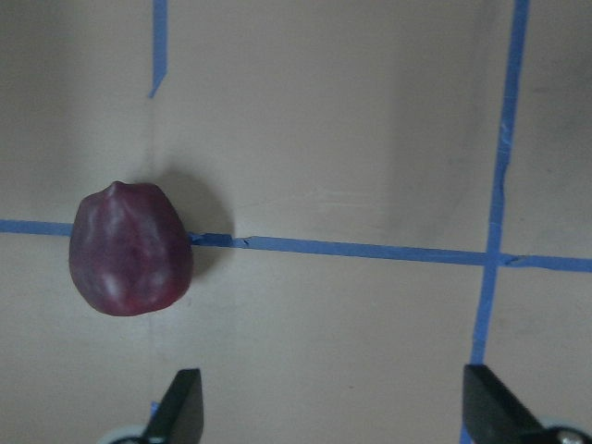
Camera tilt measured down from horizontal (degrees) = 80
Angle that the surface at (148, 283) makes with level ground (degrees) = 30
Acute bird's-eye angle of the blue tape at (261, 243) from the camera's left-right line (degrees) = 4
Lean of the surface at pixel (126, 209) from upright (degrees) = 70
